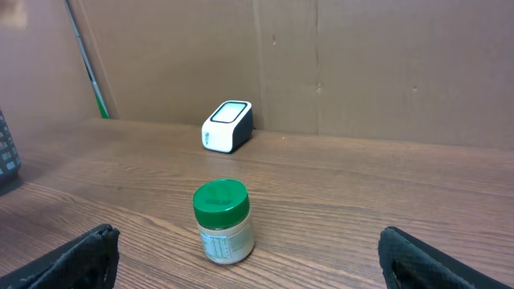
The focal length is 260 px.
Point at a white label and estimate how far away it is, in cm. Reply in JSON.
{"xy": [222, 246], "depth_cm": 30.0}
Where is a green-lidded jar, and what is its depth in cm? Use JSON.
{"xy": [220, 199], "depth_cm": 30.1}
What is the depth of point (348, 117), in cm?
59.8
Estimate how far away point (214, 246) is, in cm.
30.2
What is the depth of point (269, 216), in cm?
39.0
